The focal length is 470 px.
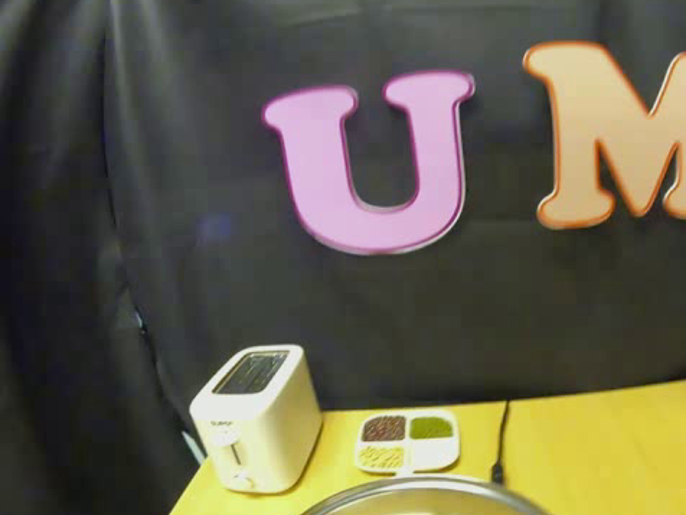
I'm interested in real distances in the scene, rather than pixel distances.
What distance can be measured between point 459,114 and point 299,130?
220mm

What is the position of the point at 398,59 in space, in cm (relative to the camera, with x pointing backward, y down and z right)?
(-58.0, -31.1, 6.4)

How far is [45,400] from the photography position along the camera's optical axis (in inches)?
23.49

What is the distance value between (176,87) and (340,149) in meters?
0.30

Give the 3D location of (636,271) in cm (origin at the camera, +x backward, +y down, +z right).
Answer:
(-57.9, 1.0, 42.6)

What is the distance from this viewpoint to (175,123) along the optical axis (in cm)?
67.2

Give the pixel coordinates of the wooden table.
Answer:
(646, 489)

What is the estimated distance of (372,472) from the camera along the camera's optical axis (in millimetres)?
556

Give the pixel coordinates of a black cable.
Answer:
(497,463)

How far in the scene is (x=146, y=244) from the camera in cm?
73.7

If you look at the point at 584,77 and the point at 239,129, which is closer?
the point at 584,77

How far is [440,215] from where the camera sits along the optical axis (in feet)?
2.04

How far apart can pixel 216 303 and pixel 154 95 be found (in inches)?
15.88

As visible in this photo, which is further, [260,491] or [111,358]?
[111,358]

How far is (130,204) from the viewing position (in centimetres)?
72.3

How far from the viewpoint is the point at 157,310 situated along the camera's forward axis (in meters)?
0.77

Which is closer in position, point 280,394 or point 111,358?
point 280,394

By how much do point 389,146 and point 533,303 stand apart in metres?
0.33

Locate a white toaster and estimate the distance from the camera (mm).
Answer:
[254,417], 511 mm

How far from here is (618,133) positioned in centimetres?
53.3
